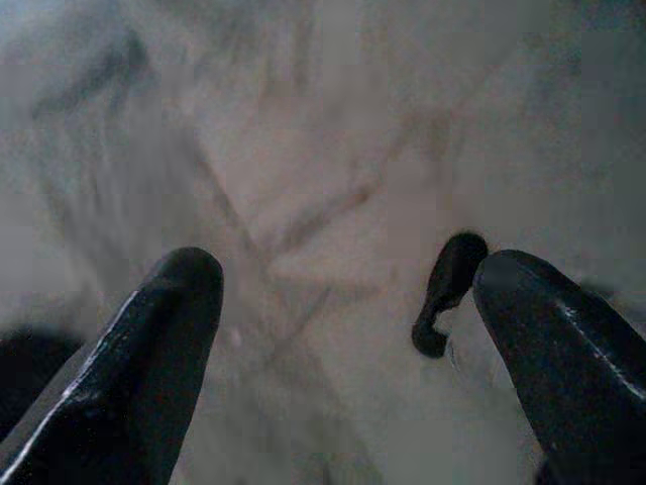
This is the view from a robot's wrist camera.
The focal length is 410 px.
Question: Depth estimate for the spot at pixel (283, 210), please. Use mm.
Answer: About 710 mm.

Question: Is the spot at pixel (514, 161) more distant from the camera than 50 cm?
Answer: Yes.

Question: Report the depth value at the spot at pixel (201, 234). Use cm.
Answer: The depth is 74.5 cm.

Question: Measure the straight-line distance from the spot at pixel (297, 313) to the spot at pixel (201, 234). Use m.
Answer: The distance is about 0.224 m.

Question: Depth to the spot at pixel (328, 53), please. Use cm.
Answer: 68.8 cm or so.

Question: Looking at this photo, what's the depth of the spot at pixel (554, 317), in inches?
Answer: I'd estimate 2.9 in.

